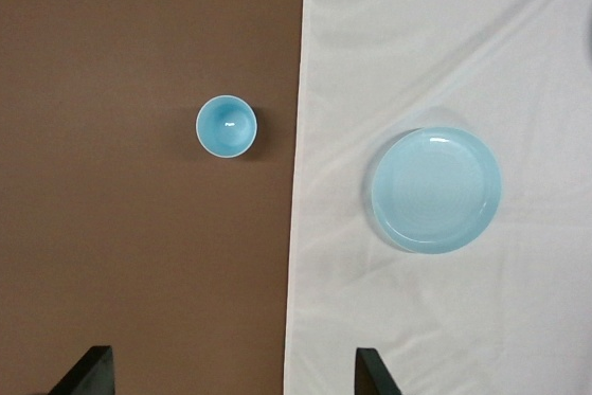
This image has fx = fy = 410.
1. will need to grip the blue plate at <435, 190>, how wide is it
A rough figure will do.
It's about 19 centimetres across.
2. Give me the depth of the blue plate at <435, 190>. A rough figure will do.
59 centimetres or so.
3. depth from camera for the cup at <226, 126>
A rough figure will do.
It's 59 centimetres away.
